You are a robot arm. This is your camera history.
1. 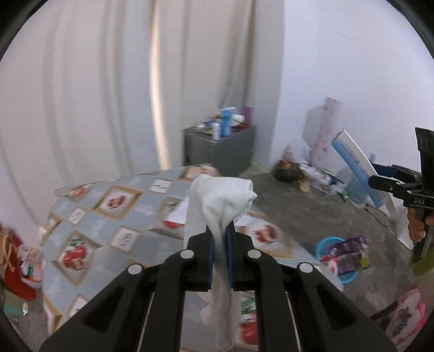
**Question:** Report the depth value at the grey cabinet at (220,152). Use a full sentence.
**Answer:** The distance from the camera to the grey cabinet at (220,152) is 103.8 centimeters.

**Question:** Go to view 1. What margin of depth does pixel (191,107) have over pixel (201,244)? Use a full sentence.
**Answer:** With pixel (201,244) set to zero depth, pixel (191,107) sits at 103.4 centimeters.

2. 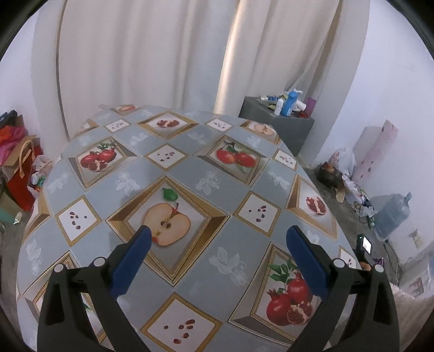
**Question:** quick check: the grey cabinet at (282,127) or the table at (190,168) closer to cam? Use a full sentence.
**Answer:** Between the grey cabinet at (282,127) and the table at (190,168), the lens is nearest to the table.

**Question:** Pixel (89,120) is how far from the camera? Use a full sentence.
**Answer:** The depth of pixel (89,120) is 37.4 centimeters.

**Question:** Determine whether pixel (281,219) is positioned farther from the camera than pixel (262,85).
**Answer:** no

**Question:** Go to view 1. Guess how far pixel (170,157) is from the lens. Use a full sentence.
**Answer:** The range from the camera to pixel (170,157) is 115.5 centimeters.

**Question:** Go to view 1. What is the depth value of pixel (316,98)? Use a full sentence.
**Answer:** Measured from the camera, pixel (316,98) is 130.6 centimeters away.

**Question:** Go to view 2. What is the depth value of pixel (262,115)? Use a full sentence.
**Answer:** The distance between the camera and pixel (262,115) comes out to 93.0 centimeters.

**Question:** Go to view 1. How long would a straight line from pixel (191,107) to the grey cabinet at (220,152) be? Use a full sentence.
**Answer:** The Euclidean distance from pixel (191,107) to the grey cabinet at (220,152) measures 41.8 centimeters.

